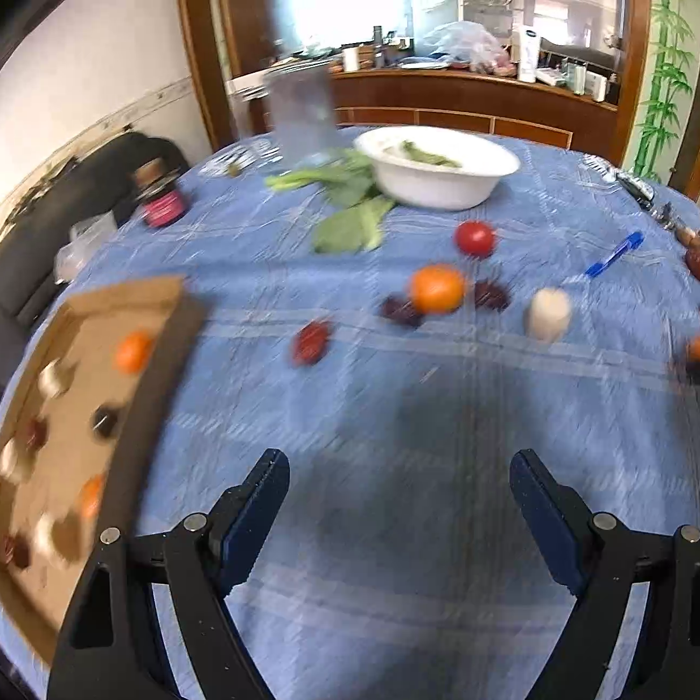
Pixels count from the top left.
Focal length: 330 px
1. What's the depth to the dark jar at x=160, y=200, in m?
0.296 m
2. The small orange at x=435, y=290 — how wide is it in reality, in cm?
3.4 cm
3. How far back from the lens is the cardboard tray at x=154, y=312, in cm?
21.7 cm
